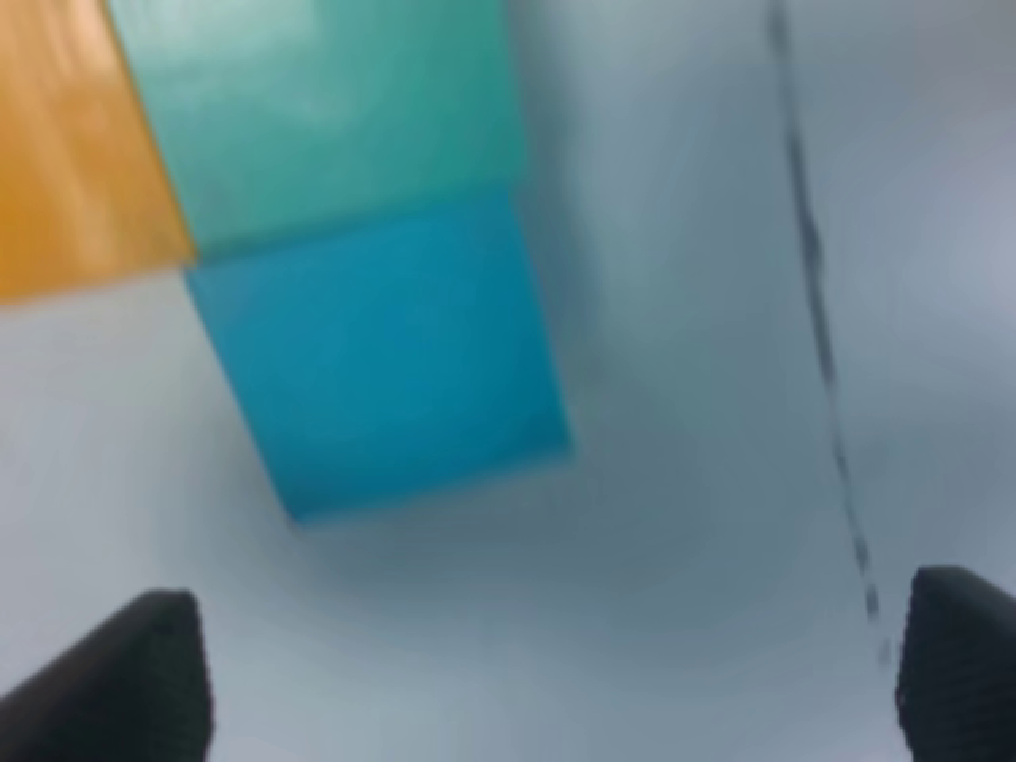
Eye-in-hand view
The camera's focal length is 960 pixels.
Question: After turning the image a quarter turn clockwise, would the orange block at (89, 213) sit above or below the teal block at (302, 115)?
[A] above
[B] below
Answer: A

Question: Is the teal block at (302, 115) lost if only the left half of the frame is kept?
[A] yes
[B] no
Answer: B

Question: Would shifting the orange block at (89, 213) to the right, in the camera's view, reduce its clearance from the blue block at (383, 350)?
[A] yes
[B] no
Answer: A

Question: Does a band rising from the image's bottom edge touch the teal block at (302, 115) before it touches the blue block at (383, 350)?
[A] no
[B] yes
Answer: A

